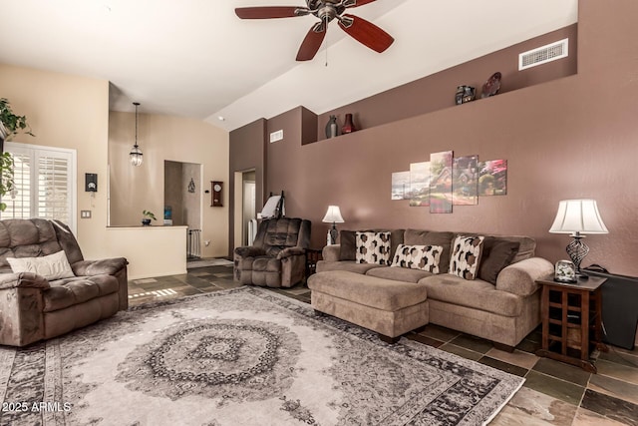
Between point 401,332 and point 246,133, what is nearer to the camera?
point 401,332

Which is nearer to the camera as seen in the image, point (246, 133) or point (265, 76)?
point (265, 76)

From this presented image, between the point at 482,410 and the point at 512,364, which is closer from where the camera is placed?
the point at 482,410

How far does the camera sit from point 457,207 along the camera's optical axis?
3920 mm

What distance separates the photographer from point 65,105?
4957 millimetres

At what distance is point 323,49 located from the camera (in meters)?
4.66

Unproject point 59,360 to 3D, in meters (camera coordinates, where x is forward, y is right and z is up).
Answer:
(2.42, -1.97, -1.12)

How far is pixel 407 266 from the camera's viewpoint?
3748 mm

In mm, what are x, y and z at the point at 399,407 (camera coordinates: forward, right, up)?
(1836, 462, -1119)

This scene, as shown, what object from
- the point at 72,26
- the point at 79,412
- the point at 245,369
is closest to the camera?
the point at 79,412

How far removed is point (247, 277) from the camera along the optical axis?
4.94 meters

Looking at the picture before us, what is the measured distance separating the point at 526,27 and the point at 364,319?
3.50 meters

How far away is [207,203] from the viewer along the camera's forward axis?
7961 mm

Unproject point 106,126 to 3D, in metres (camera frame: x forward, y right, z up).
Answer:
(5.25, -3.50, 1.43)

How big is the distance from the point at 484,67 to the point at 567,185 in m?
1.78

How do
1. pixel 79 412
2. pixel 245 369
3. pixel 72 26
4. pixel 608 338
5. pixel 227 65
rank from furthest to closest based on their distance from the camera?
pixel 227 65 → pixel 72 26 → pixel 608 338 → pixel 245 369 → pixel 79 412

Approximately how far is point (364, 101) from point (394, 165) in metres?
1.47

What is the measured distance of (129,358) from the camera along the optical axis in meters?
2.45

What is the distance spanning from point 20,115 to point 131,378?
184 inches

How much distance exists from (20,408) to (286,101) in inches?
218

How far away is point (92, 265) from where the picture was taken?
3461 millimetres

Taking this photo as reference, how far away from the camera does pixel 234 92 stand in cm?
612

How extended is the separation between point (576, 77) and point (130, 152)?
7.62 m
